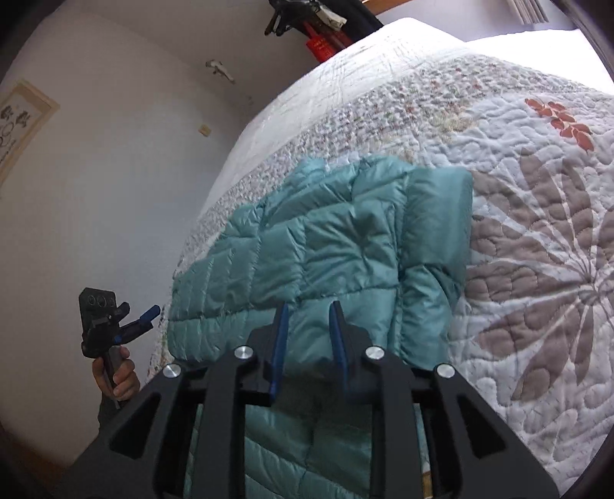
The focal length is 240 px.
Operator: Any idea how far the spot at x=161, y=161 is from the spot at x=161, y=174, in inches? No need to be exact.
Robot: I get 4 inches.
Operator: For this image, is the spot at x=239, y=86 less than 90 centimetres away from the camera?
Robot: No
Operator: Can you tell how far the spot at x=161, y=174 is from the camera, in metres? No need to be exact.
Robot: I'd say 1.23 metres.
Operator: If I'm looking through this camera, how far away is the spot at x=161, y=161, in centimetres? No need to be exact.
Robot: Somewhere near 123 centimetres.
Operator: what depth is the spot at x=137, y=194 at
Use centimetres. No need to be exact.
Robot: 109 centimetres.
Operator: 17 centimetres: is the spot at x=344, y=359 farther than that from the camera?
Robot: No
